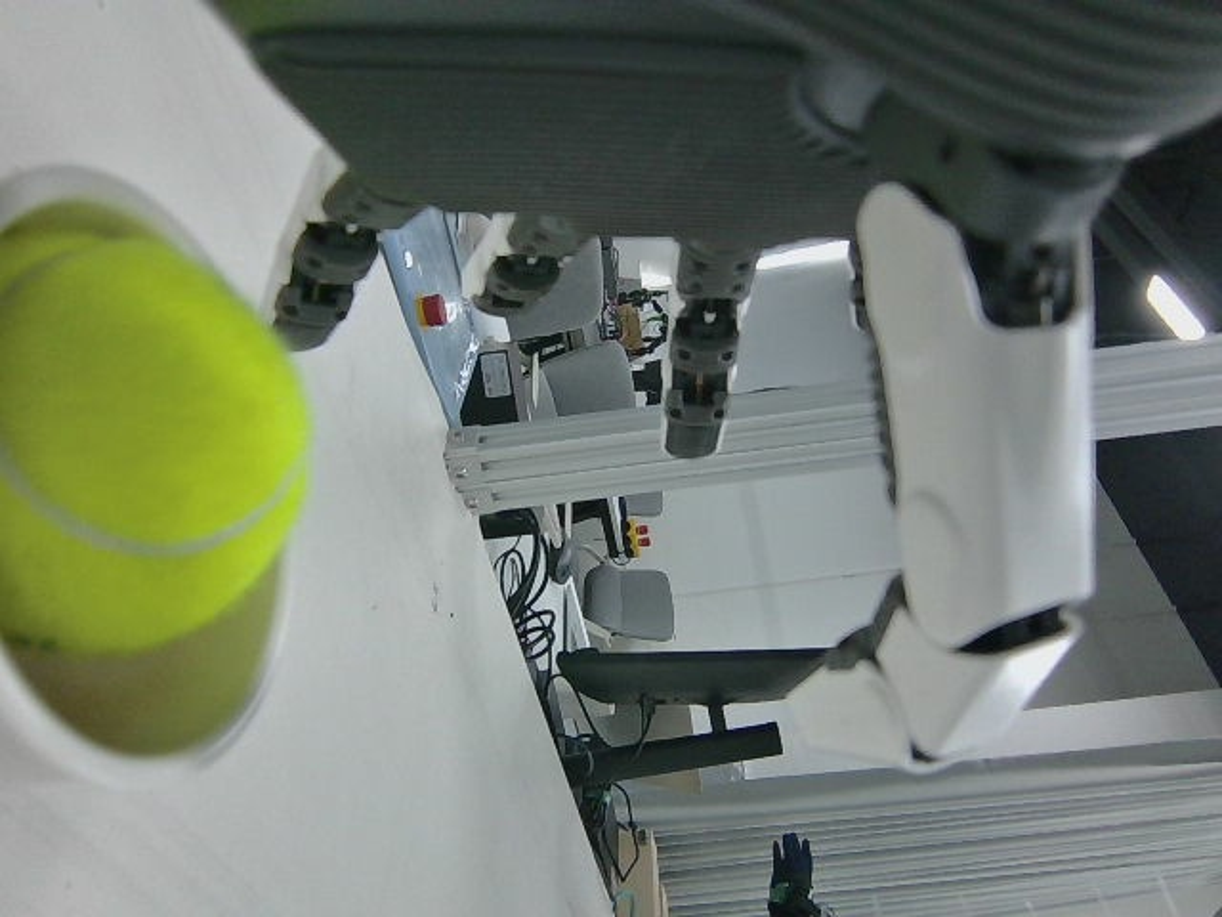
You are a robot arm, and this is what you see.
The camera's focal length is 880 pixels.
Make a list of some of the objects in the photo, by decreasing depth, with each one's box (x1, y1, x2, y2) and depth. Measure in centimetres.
1. black monitor: [558, 650, 827, 707], 92.5 cm
2. yellow tennis ball: [0, 208, 309, 653], 15.0 cm

